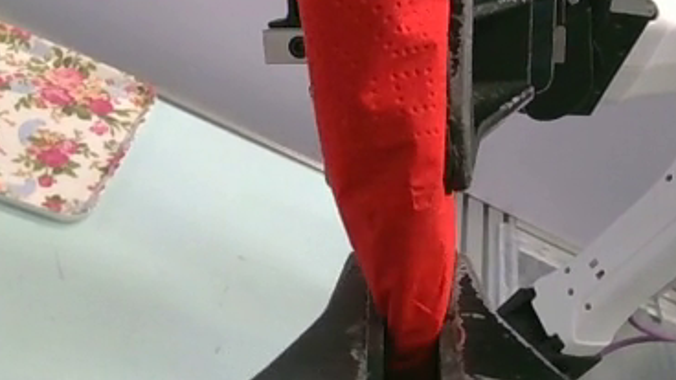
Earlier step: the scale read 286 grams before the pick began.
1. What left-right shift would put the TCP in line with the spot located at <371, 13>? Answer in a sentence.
Laterally, the spot located at <371, 13> lies away from the gripper tips by 0.5 centimeters left.
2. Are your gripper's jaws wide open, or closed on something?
They are closed on something red.
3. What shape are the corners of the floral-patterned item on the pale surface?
Its visible corners are rounded.
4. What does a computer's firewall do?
Filters network traffic
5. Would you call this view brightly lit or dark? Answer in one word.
Bright
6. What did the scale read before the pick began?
286 grams
